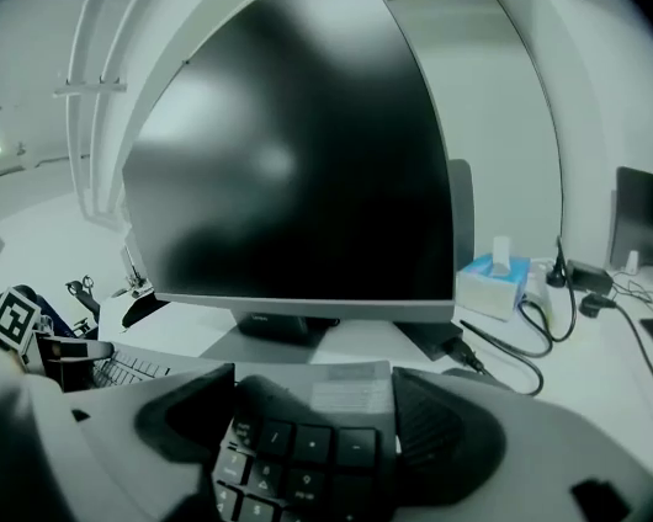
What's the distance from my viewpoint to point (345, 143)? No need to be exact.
11 centimetres

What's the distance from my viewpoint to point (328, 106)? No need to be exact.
11 centimetres

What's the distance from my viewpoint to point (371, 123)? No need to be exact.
10 centimetres

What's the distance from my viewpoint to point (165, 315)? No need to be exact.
52 centimetres

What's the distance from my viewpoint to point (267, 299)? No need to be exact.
18 centimetres

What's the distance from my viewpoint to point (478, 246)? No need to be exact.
55 centimetres

